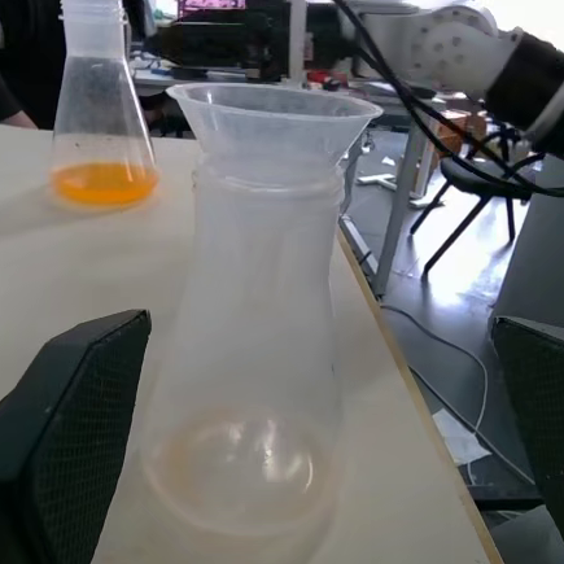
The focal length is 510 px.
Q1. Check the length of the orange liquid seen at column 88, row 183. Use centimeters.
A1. 8.1

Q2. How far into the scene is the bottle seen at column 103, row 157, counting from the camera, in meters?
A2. 0.396

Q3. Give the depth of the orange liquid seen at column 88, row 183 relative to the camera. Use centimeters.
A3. 40.5

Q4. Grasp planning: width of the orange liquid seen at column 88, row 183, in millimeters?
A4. 34

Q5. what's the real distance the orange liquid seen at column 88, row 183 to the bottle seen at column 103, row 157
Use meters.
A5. 0.025

